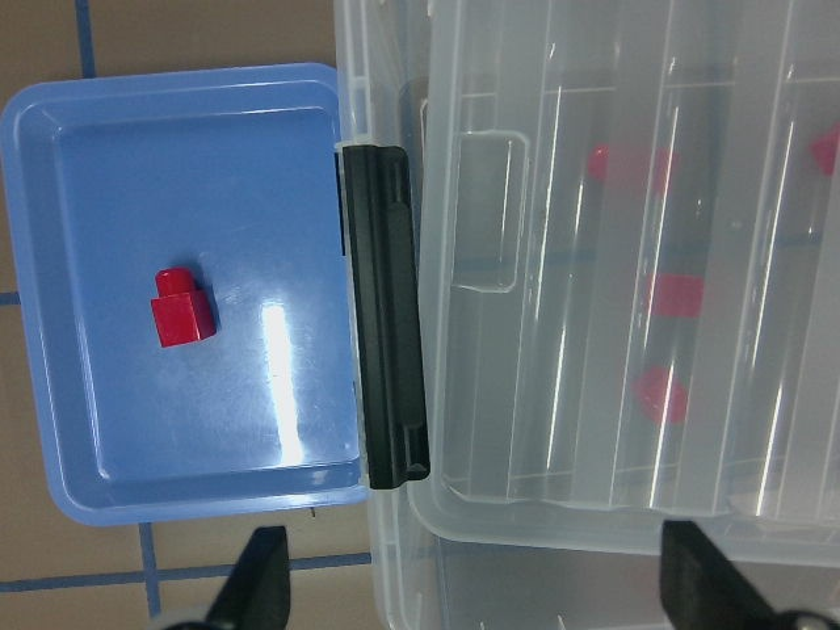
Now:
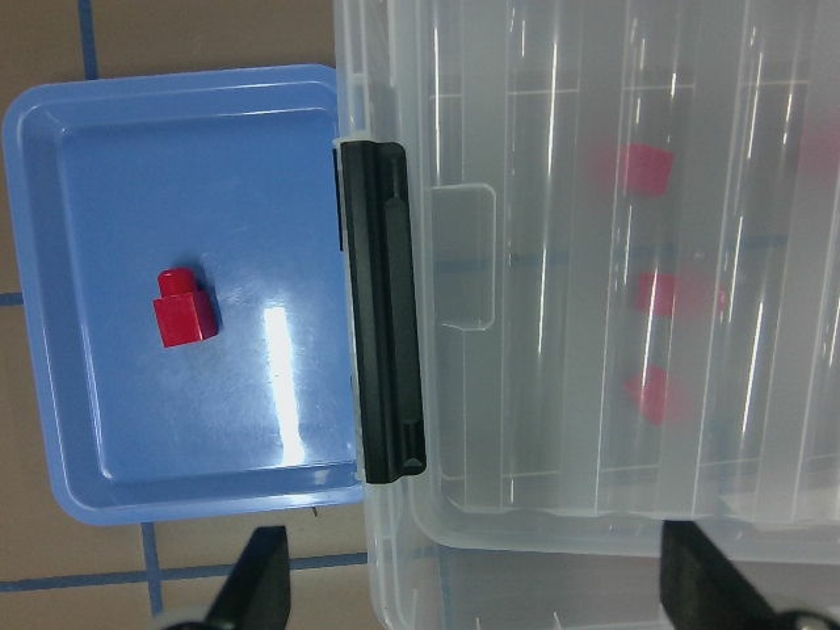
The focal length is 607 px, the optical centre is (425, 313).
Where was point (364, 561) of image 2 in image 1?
[364, 561]
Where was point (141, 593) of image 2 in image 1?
[138, 594]
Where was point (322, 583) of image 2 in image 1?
[320, 582]
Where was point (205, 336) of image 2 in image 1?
[203, 336]
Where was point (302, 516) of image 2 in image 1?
[300, 516]
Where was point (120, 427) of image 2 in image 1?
[117, 427]
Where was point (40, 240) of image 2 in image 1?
[36, 240]
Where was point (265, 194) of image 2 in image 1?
[264, 194]
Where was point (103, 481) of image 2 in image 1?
[100, 481]
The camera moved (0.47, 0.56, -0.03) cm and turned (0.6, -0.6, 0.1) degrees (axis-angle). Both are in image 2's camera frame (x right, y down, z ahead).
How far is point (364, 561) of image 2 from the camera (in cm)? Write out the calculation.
In image 1: (364, 561)
Lens distortion: small
Without the rotation = (364, 561) rotated by (-0.6, 0.6, -0.1) degrees = (371, 568)
Shift in x = 371 - 364 = 7 px, too small to triangulate
Depth by eye ≈ 49.6 cm
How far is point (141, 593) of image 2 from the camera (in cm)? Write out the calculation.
In image 1: (138, 594)
Lens distortion: small
Without the rotation = (138, 594) rotated by (-0.6, 0.6, -0.1) degrees = (145, 601)
Shift in y = 601 - 593 = 8 px, too small to triangulate
Depth by eye ≈ 49.8 cm
